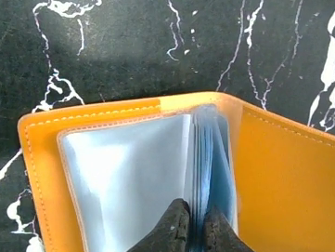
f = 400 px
The card holder at column 299, row 182 is at a depth of 162 mm.
Measured from the camera, pixel column 109, row 142 is 166 mm away.
Pixel column 233, row 60 lies at roughly 191 mm from the camera.
Measured in 3D, the distance from pixel column 215, row 6 to the card holder at column 299, row 182 is 82 mm.
As far as I can tell, pixel column 65, row 142 is 162 mm from the camera.
Pixel column 91, row 151 has a depth from the camera of 164 mm.
The range from the camera to pixel column 274, row 42 is 196 mm.
